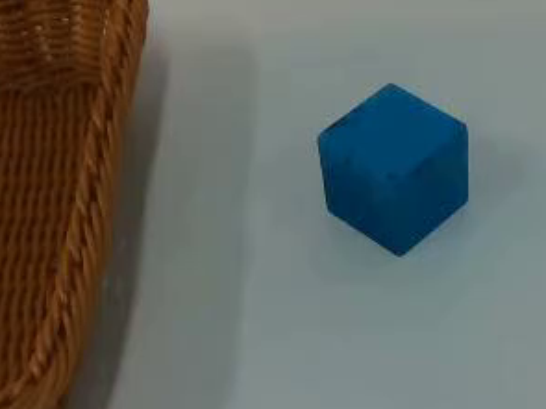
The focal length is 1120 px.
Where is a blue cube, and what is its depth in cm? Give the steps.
Location: (395, 154)
Edges: (336, 216), (452, 118)
Apparent size = √((452 − 336)² + (216 − 118)²) = 152 px
Real size ≈ 7.4 cm
Distance = focal length × real size ÷ apparent size = 1120 × 7.4 ÷ 152 = 54.5 cm
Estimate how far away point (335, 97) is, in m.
0.605
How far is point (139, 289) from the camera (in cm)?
52.2
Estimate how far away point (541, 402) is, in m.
0.468
